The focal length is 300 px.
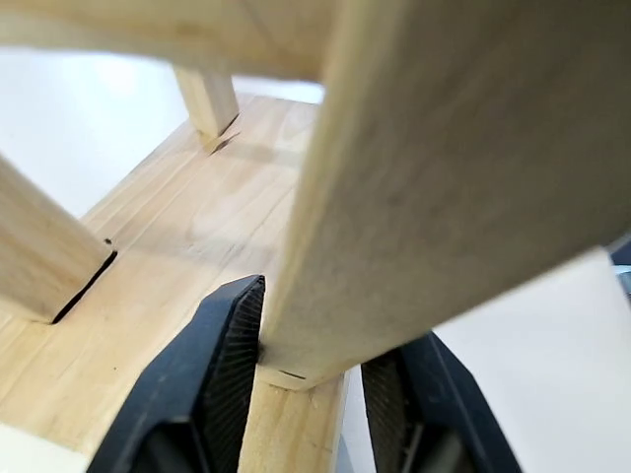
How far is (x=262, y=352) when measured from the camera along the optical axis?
0.084 metres

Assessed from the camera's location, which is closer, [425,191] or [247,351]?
[425,191]

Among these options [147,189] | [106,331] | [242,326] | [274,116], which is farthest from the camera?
[274,116]

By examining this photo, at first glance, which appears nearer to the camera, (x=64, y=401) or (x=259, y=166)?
(x=64, y=401)

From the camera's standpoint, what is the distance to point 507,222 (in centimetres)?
3.3

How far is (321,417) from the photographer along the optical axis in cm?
10.9

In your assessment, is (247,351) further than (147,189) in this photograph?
No

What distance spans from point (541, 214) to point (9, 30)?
0.101m

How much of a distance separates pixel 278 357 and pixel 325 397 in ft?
0.130

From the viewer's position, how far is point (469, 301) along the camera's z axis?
0.046 m

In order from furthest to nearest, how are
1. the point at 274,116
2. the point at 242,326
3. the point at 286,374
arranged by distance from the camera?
the point at 274,116, the point at 286,374, the point at 242,326

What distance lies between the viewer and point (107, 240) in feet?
0.537

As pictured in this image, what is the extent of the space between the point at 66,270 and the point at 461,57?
17.2cm

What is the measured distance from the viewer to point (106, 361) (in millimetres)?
124

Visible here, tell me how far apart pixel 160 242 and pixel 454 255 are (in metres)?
0.163

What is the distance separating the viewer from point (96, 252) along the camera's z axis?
15.0 centimetres

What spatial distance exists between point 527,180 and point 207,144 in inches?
9.29

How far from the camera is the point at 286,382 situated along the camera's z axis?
0.106 m

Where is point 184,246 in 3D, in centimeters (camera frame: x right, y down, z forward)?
(-7.1, -0.6, 16.3)

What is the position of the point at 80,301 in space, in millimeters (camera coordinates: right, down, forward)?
(-110, 20, 141)

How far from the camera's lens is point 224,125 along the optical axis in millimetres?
240

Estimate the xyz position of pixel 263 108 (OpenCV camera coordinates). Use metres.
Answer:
(-0.046, -0.131, 0.264)

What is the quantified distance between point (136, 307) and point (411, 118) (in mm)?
149
